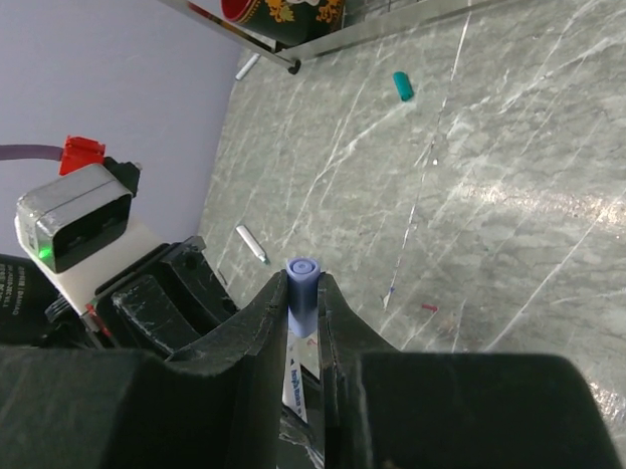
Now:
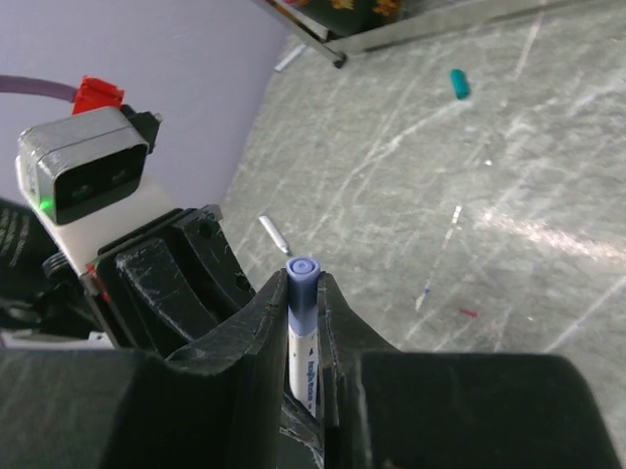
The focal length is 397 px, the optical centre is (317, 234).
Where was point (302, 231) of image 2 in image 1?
[277, 238]
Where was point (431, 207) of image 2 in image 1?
[389, 208]
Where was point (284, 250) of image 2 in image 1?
[262, 258]
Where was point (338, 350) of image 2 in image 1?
on the gripper
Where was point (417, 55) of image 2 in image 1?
[363, 58]
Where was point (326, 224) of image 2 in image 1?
[297, 230]
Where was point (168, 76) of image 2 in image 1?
[130, 98]
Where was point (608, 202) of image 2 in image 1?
[539, 195]
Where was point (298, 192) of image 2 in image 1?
[269, 200]
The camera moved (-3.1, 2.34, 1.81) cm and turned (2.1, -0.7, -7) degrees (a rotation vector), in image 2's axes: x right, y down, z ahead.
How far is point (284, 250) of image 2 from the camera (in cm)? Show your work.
Match in image 1: (262, 258)
Lens distortion: small
Corrected for the turn = (262, 258) rotated by (-2.1, 0.7, 7) degrees = (263, 266)
Disparity in x = 263 - 284 = -21 px
Pixels from centre = 263 - 317 = -54 px
Depth = (focal length × move right - pixels from centre × move ahead) / disparity = (397 × (-3.1) - (-54) × 1.81) / (-21) = (-1230.7 - (-97.74)) / (-21) = -1132.96 / (-21) = 54.0 cm
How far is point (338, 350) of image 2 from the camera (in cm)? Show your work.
Match in image 1: it moves with the camera, so can't triangulate
Estimated depth ≈ 7.7 cm
